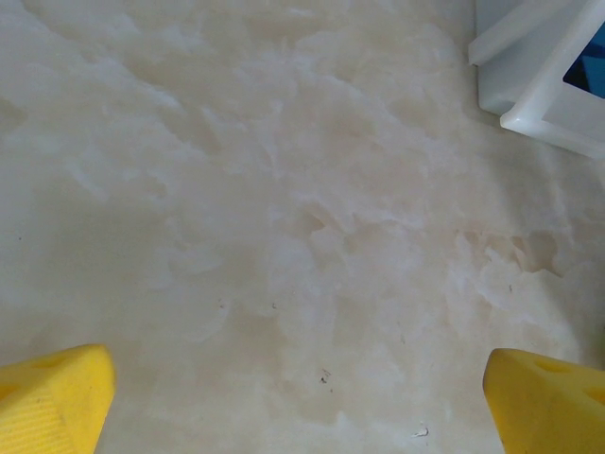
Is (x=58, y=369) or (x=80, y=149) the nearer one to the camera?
(x=58, y=369)

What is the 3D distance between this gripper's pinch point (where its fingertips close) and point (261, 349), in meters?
0.059

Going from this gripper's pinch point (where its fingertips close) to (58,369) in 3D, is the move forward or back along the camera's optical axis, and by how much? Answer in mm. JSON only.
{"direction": "back", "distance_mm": 18}

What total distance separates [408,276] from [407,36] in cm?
13.8

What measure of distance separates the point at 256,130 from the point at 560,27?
0.151m

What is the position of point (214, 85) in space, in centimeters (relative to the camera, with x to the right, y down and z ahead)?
(-3.6, -6.3, 16.2)

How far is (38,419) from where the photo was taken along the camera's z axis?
6.8 centimetres

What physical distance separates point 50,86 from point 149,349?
0.104 meters

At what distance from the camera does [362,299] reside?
170 mm

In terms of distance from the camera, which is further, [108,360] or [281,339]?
[281,339]

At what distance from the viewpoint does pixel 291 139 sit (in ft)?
0.562

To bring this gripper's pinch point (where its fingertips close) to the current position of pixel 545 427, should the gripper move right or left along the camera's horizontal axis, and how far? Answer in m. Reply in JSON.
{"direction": "right", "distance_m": 0.049}

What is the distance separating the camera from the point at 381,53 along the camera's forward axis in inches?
7.94

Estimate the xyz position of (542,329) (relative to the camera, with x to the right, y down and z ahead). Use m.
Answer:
(0.141, 0.057, 0.211)

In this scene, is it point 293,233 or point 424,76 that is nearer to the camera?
point 293,233

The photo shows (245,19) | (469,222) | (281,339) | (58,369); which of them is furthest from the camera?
(469,222)

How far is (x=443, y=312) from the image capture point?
18.7 cm

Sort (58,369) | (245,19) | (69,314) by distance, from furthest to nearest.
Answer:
(245,19) > (69,314) > (58,369)

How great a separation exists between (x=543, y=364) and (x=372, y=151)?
0.421 feet

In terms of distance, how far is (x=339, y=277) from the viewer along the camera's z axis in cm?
16.8

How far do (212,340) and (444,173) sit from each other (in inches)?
5.84

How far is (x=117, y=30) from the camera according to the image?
0.150 meters

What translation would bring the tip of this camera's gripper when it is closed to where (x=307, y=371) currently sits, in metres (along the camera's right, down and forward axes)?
(0.004, 0.025, 0.061)

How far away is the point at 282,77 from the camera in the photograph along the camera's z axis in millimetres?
175

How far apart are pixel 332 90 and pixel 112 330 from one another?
14.4cm

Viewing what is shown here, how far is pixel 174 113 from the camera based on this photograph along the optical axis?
6.02 inches

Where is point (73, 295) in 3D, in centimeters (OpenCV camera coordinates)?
(-7.8, 2.3, 12.8)
